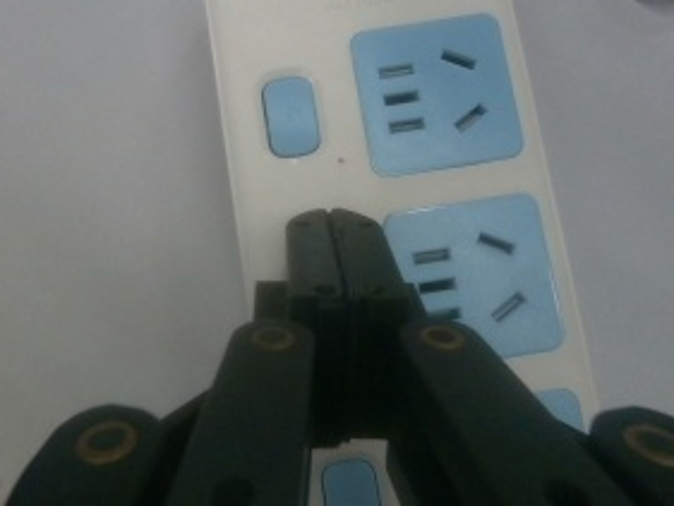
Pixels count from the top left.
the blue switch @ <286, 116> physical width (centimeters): 1.1
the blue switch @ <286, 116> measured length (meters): 0.019
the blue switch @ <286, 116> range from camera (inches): 4.6
